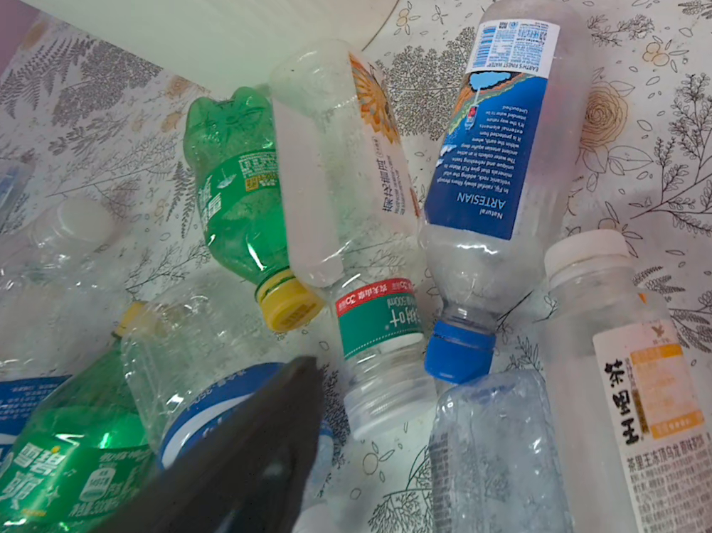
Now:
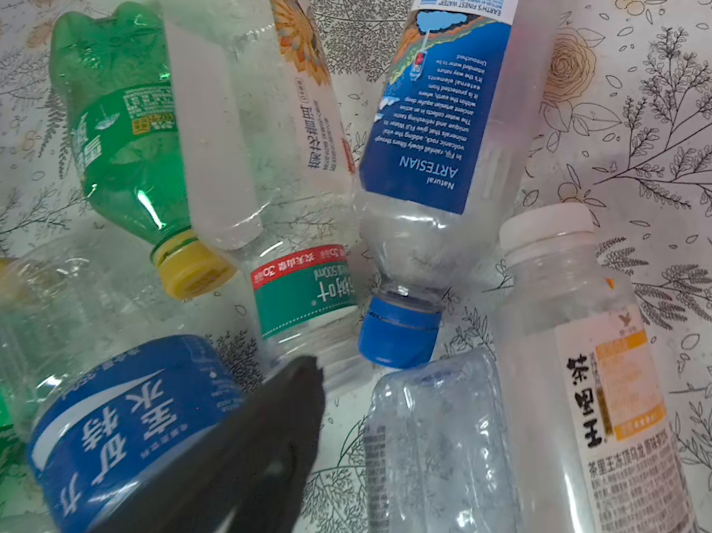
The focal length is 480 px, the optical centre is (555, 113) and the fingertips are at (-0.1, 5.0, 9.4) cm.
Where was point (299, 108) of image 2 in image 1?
[375, 161]
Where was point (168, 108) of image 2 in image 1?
[272, 169]
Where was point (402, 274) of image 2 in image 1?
[462, 302]
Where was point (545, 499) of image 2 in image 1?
[594, 514]
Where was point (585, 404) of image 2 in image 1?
[622, 405]
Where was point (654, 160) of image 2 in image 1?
[685, 194]
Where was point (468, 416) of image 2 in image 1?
[522, 439]
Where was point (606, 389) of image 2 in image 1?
[642, 391]
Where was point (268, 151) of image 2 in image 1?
[350, 202]
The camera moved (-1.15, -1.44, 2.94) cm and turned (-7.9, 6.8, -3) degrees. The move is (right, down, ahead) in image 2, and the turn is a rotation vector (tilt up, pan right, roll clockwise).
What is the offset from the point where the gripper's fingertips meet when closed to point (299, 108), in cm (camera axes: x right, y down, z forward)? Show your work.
Match in image 1: (375, 161)
Lens distortion: small, but non-square pixels can throw off triangulation
Depth ~ 22.3 cm
Right of the camera = (x - centre x) * depth / focal length = (299 - 555) * 22.3 / 480 = -11.9 cm
Down from the camera = (y - centre y) * depth / focal length = (108 - 113) * 22.3 / 480 = -0.2 cm
From the fingertips = (right, down, depth) - fingertips = (-11.9, -0.2, 22.3) - (-0.1, 5.0, 9.4) = (-11.8, -5.2, 12.9) cm
If I closed now, would that point be between the fingertips? no
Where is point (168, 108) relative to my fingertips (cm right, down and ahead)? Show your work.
Match in image 1: (272, 169)
Lens distortion: small
Corrected for the turn = (272, 169) rotated by (7.9, -6.8, 3) degrees = (190, 87)
Disparity in x = 190 - 168 = 22 px
Pixels from centre = 190 - 555 = -365 px
Depth = (focal length * move right - pixels from centre * move ahead) / disparity = (480 * (-1.15) - (-365) * 2.94) / 22 = (-552 - (-1073.1)) / 22 = 521.1 / 22 = 23.7 cm
Right of the camera = (x - centre x) * depth / focal length = (168 - 555) * 23.7 / 480 = -19.1 cm
Down from the camera = (y - centre y) * depth / focal length = (108 - 113) * 23.7 / 480 = -0.2 cm
From the fingertips = (right, down, depth) - fingertips = (-19.1, -0.2, 23.7) - (-0.1, 5.0, 9.4) = (-19.0, -5.2, 14.3) cm
If I closed now, would that point be between the fingertips? no
